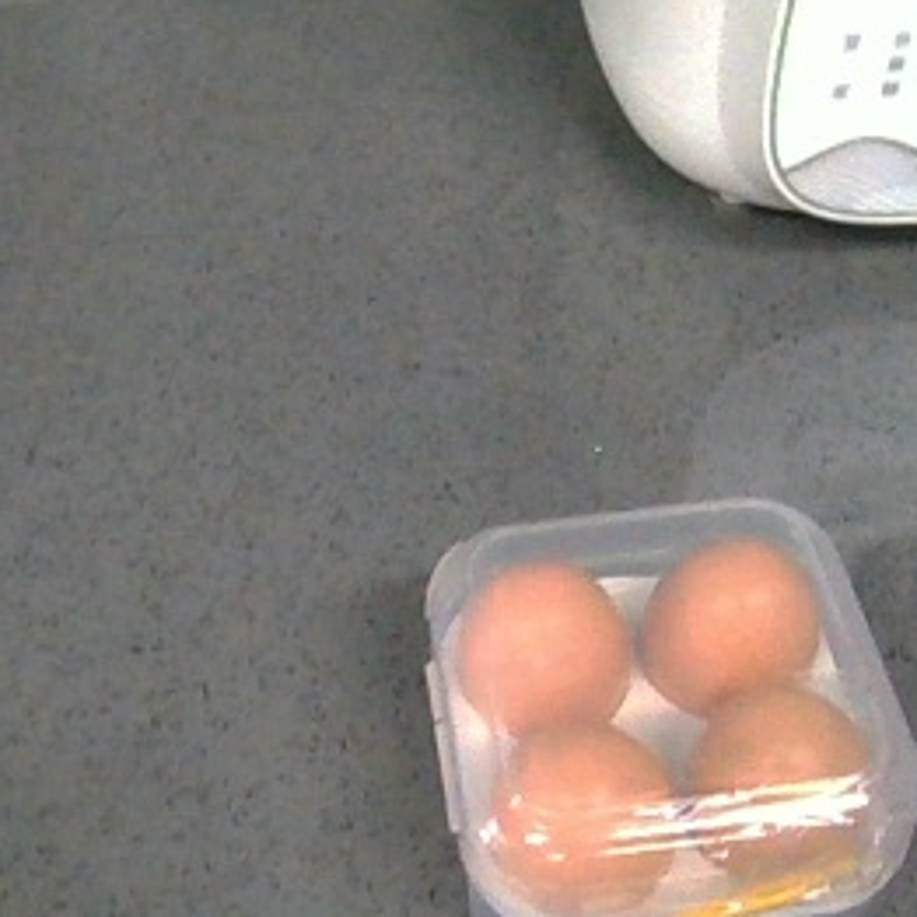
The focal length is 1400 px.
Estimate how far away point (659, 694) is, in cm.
32.8
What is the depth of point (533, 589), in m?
0.332
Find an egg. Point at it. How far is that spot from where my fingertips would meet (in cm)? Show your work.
Where the fingertips would meet: pixel (427, 897), depth ≈ 10.2 cm
Egg: pixel (733, 624), depth ≈ 32.8 cm
Forward = object depth - fingertip depth = 32.8 - 10.2 = 22.6 cm
Right of the fingertips ≈ 9.2 cm
Down from the fingertips ≈ -1.6 cm
Total distance = √(forward² + right² + down²) = √(22.6² + 9.2² + (-1.6)²) = 24.5 cm
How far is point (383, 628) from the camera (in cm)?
40.5
